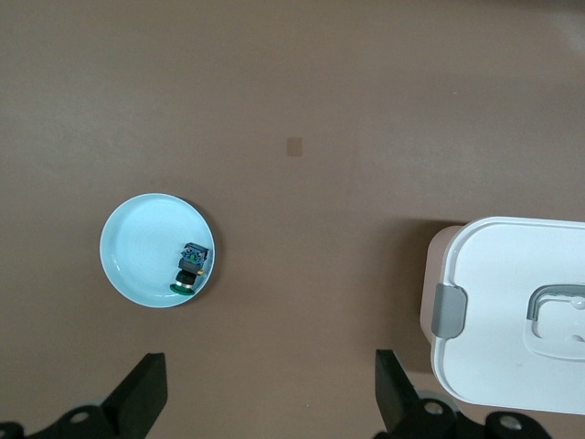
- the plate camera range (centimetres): 58.1
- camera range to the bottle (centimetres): Bottle not visible
